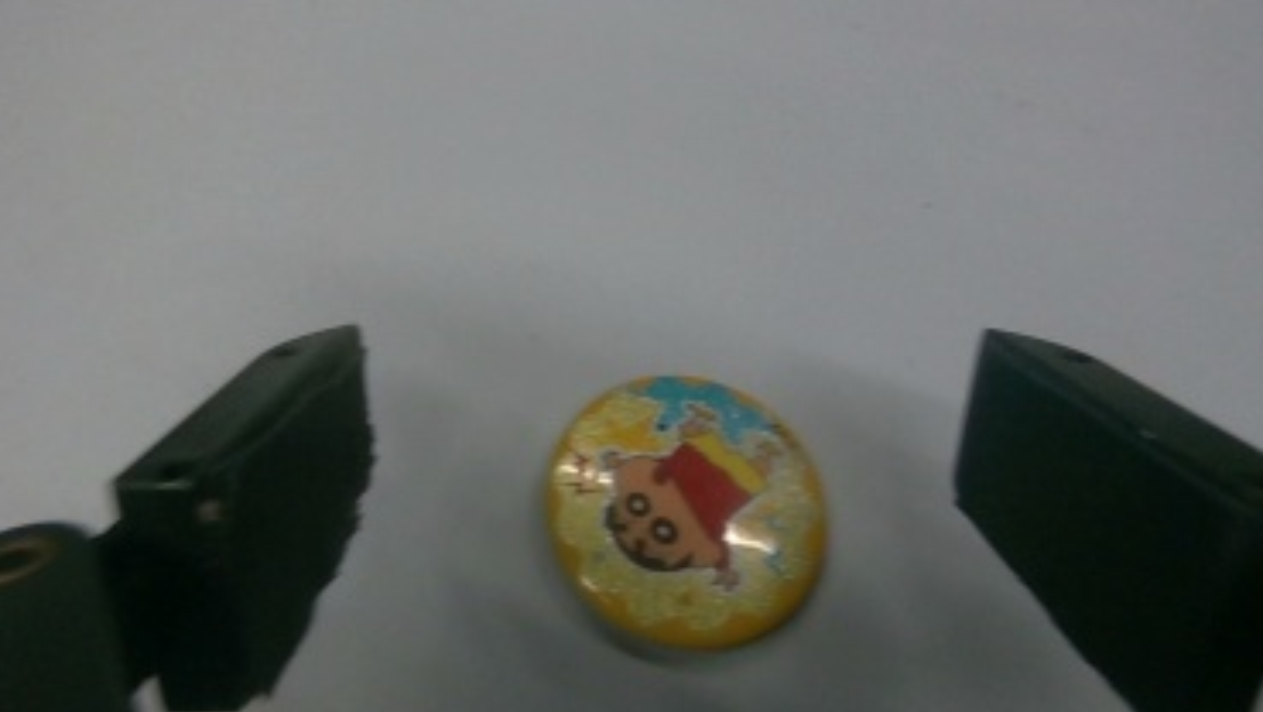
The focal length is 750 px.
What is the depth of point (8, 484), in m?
0.122
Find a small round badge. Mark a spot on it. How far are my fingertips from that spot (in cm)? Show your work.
Where the fingertips would meet: at (646, 371), depth ≈ 11.2 cm
Small round badge: at (686, 508), depth ≈ 11.8 cm
Ahead = object depth - fingertip depth = 11.8 - 11.2 = 0.6 cm
Right of the fingertips ≈ 0.7 cm
Down from the fingertips ≈ 2.2 cm
Total distance = √(ahead² + right² + down²) = √(0.6² + 0.7² + 2.2²) = 2.4 cm
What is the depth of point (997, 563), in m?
0.121
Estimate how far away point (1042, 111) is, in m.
0.179
